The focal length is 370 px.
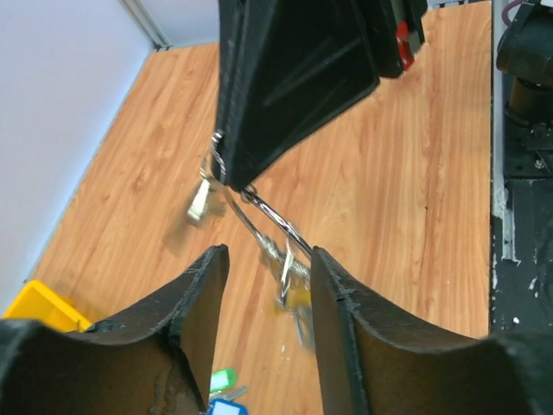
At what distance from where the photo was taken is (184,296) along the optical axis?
9.3cm

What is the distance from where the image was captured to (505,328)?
0.37 meters

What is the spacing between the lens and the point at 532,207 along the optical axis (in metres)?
0.42

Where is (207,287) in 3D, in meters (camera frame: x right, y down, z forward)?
(-0.019, 0.022, 0.104)

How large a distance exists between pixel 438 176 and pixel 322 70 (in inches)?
14.93

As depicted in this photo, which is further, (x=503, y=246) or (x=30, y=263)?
(x=30, y=263)

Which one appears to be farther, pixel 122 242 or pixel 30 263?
pixel 30 263

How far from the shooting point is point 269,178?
57.3 cm

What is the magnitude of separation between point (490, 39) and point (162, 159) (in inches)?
22.27

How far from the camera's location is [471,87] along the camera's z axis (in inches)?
20.80

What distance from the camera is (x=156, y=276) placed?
55.4 cm

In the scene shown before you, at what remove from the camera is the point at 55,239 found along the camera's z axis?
674 mm

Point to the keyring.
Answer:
(277, 221)

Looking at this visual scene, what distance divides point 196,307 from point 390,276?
386 mm

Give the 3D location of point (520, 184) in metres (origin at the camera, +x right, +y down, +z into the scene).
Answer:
(0.284, -0.027, 0.437)

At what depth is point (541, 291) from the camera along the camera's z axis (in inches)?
14.82

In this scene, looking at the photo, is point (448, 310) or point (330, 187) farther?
point (330, 187)

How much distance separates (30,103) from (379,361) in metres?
0.79
